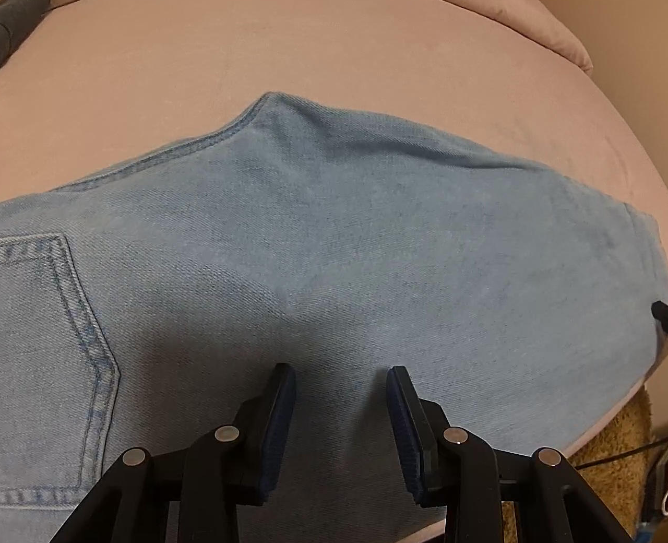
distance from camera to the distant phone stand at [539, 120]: not visible
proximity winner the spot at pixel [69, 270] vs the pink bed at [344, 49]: the spot at pixel [69, 270]
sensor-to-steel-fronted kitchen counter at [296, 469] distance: can't see any steel-fronted kitchen counter
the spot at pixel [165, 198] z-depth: 11.8 cm
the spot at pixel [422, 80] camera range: 21.7 cm
